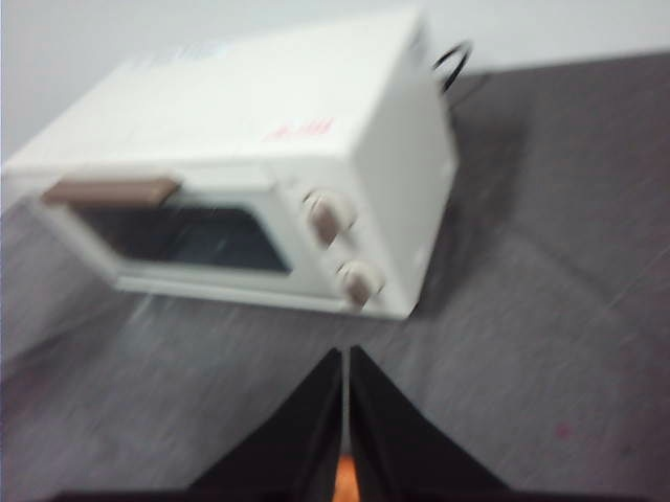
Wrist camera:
i wonder if the knob @ 331,214 is wider than 0.8 inches
Reply YES or NO. YES
So how far away from us is the handle in this picture? Tell me briefly. Roughly 13.9 inches from the viewpoint.
